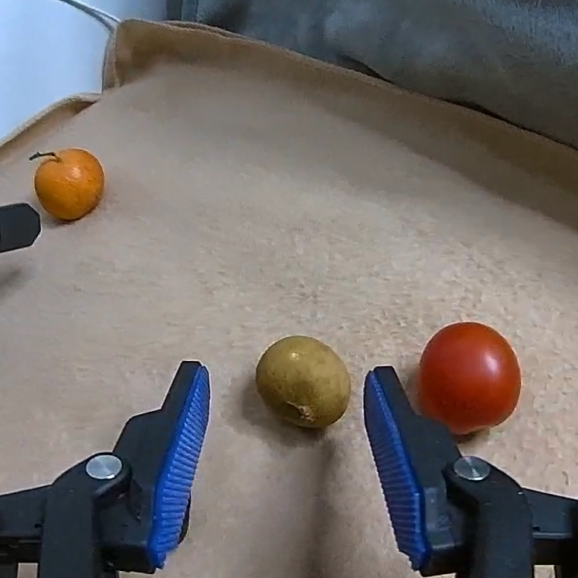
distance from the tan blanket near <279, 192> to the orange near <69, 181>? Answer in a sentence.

That's roughly 0.102 meters.

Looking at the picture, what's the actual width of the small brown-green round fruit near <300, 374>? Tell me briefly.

Approximately 0.029 meters.

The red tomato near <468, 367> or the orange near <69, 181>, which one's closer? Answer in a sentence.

The closer one is the red tomato.

